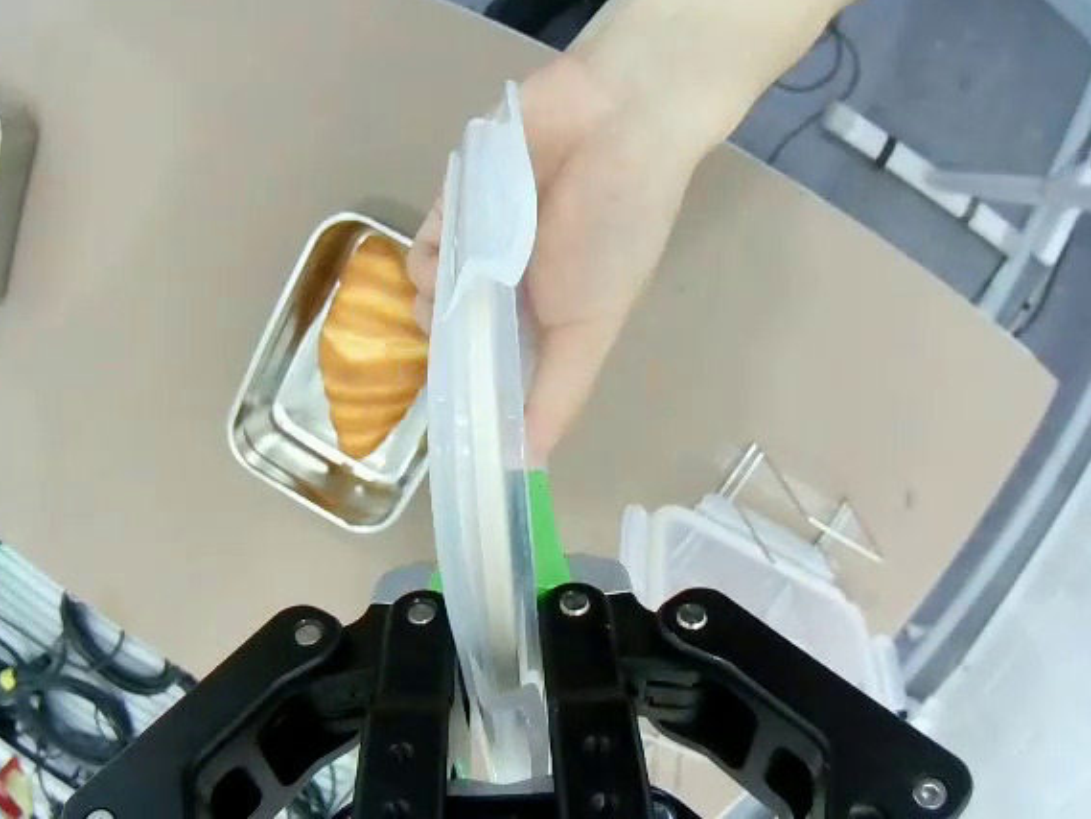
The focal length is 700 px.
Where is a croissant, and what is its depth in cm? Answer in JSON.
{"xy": [372, 340], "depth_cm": 41.2}
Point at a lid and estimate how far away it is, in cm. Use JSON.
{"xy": [466, 530], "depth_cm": 10.8}
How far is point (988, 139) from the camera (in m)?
1.181
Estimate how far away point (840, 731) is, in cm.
7.7
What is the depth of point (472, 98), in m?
0.414
